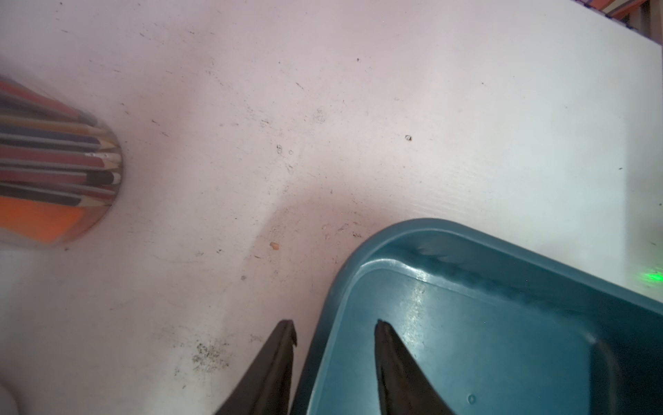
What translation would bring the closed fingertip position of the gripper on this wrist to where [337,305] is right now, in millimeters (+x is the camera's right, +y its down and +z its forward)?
(2, -11, 1)

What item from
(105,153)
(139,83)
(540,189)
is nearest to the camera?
(105,153)

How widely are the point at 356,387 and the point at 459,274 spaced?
95 millimetres

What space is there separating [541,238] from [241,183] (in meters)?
0.232

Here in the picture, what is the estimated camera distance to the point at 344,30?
189 millimetres

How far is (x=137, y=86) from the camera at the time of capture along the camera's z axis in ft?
0.514

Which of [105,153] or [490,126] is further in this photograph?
[490,126]

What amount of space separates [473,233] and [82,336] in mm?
217

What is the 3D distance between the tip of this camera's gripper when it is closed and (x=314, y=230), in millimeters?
72

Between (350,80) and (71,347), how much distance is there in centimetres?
23.5

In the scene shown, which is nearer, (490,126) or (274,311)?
(274,311)

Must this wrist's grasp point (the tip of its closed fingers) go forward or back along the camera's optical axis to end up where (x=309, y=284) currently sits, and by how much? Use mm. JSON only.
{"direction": "forward", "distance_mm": 57}

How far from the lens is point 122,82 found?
0.155 meters

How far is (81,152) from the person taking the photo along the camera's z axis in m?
0.119

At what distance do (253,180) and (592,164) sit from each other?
288 millimetres

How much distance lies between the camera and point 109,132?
0.141 meters

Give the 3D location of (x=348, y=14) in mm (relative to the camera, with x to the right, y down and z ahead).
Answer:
(13, -148, 192)

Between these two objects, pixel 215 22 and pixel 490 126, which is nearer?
pixel 215 22

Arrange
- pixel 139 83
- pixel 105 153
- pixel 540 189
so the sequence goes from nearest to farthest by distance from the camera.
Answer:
pixel 105 153 → pixel 139 83 → pixel 540 189

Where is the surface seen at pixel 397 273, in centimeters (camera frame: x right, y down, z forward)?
(4.3, 4.3, 15.3)

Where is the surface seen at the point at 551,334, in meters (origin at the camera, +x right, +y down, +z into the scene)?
(0.152, 0.085, 0.160)

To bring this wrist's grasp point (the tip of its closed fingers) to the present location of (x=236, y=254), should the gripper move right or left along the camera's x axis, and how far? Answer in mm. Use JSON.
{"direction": "left", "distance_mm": 62}

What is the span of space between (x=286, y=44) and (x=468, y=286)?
8.35 inches

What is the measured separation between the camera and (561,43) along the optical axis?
0.739ft

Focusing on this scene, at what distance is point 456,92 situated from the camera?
0.640ft

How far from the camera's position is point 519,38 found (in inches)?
8.56

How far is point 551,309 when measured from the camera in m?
0.160
